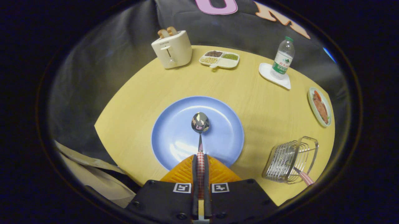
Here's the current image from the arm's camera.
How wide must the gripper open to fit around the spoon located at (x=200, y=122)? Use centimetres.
4.2cm

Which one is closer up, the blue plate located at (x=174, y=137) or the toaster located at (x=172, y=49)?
The blue plate

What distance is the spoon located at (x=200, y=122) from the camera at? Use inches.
7.8in

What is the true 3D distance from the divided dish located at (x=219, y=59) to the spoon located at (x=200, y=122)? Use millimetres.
341mm

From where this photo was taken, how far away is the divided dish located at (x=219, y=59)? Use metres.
0.361m

